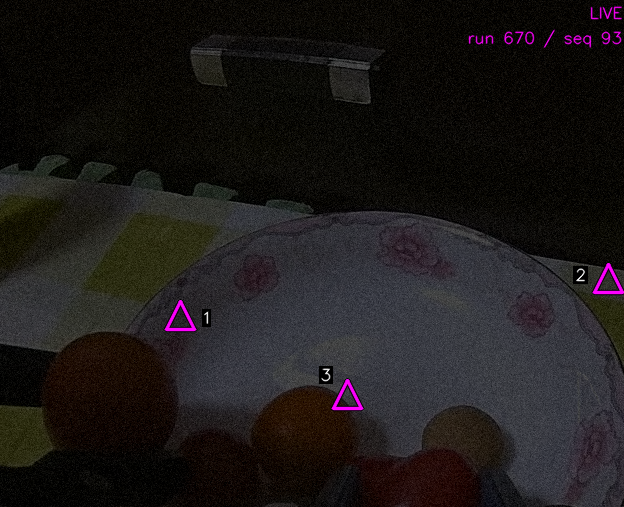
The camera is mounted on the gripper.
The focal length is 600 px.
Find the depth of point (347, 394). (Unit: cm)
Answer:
Depth: 22.0 centimetres.
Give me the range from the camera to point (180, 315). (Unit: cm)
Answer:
Roughly 23.3 centimetres from the viewpoint.
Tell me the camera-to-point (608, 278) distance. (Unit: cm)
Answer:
About 24.9 centimetres from the camera.
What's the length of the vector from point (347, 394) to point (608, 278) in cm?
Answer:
It's about 13.1 centimetres.
